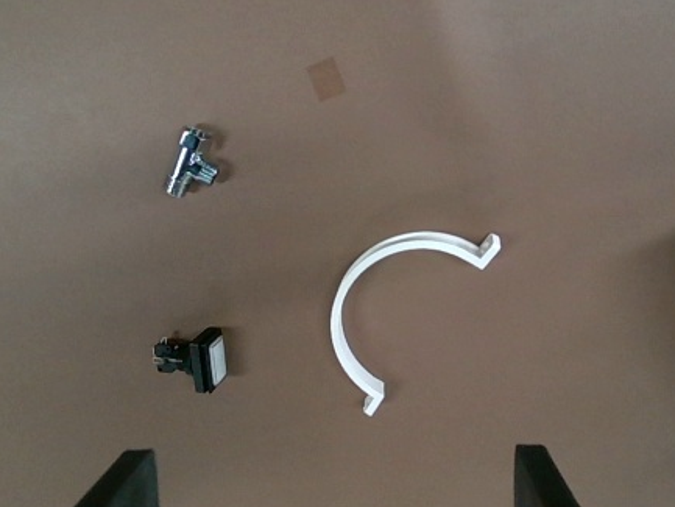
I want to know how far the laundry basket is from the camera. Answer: Laundry basket not visible.
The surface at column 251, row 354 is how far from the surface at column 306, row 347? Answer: Roughly 0.052 m.
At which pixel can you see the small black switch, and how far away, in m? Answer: column 195, row 359, 0.543 m
